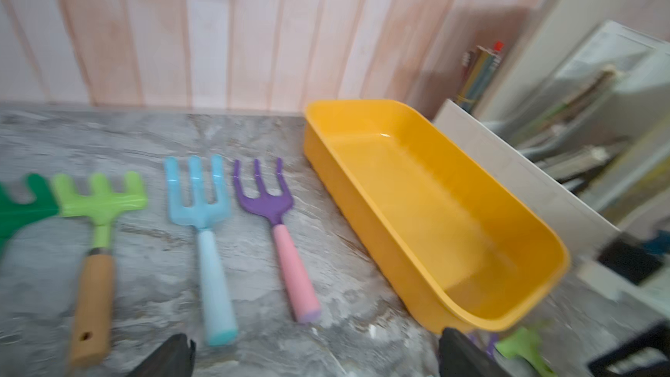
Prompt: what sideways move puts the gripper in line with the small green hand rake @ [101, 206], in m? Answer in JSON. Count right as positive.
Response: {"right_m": -0.216}

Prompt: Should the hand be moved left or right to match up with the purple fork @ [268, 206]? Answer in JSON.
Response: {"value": "left"}

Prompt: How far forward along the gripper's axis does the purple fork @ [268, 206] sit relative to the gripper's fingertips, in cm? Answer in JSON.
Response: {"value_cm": 22.3}

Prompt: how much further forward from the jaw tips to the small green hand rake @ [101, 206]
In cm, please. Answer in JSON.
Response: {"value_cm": 16.8}

